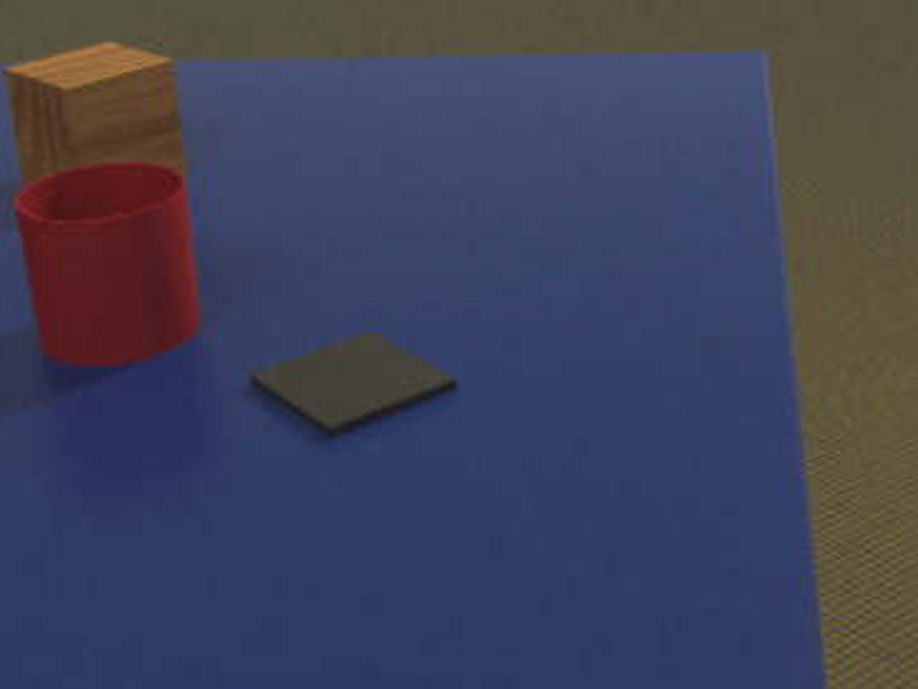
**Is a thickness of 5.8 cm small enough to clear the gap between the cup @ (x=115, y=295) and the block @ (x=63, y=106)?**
Yes.

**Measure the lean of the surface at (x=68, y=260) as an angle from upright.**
1°.

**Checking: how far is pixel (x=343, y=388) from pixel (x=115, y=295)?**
8.5 cm.

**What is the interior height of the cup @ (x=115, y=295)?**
4.8 cm.

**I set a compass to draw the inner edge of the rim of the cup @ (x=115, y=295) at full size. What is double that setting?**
5.6 cm.

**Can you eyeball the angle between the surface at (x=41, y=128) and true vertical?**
0°.

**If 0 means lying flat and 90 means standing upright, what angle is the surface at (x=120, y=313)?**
89°.

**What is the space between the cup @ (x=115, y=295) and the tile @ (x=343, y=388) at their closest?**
4.1 cm.

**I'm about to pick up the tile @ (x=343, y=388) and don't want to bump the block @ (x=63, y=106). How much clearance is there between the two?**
19.3 cm.

